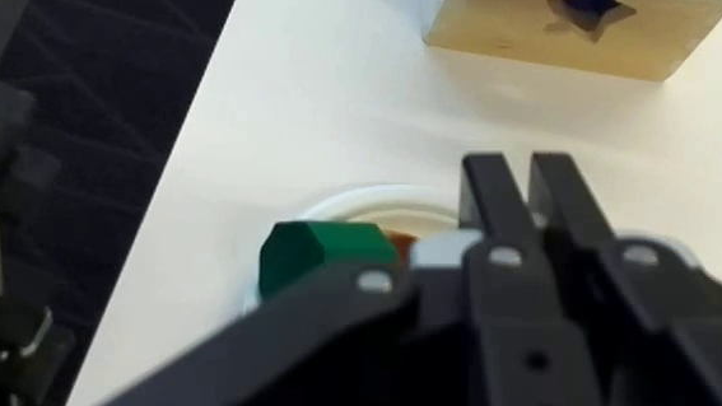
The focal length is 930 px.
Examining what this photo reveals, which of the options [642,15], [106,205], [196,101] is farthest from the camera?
[106,205]

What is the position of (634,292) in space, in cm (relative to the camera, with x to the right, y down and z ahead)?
(3.5, 1.1, 12.2)

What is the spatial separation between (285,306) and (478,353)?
26mm

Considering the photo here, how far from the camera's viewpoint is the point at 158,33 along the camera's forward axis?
4.902 feet

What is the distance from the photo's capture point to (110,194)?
132.2 centimetres

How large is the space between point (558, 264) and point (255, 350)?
54 mm

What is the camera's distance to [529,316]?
4.38 inches

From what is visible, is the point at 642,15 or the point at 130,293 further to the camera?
the point at 642,15

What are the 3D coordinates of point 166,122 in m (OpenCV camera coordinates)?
(-0.296, -0.122, 1.406)

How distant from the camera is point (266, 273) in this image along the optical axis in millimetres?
364

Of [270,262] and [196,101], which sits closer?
[270,262]

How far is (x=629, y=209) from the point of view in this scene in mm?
469

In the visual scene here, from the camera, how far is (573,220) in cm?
14.3

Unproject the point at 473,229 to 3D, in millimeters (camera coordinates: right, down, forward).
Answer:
(18, 4, 150)

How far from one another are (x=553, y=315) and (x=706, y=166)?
0.419 metres

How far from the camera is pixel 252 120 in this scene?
0.437 m

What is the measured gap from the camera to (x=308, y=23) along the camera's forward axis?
1.561 feet

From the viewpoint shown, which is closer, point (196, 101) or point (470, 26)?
point (196, 101)

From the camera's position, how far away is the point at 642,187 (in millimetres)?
479

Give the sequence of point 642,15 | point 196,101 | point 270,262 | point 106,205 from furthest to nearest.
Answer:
point 106,205 → point 642,15 → point 196,101 → point 270,262

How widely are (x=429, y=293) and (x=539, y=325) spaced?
0.084 ft

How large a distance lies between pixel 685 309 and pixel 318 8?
38.9cm

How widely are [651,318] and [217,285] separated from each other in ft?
0.961
